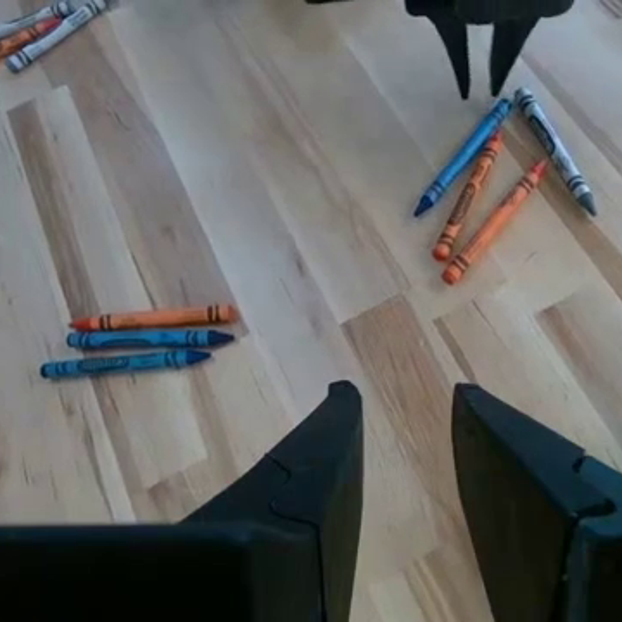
> From the camera's view, to sweep the blue crayon at column 501, row 109 away from the gripper, do you sweep to the right?
yes
> Which side edge, left or right, would the blue crayon at column 501, row 109 leave the frame through if it took the longest horizontal path out?
left
> Suppose the planner flips the frame vertically. Which side, right or left, holds the orange crayon at column 507, row 209?
right
> If the orange crayon at column 507, row 209 were shoved to the right across the picture, would it head toward the middle or the edge?
the edge
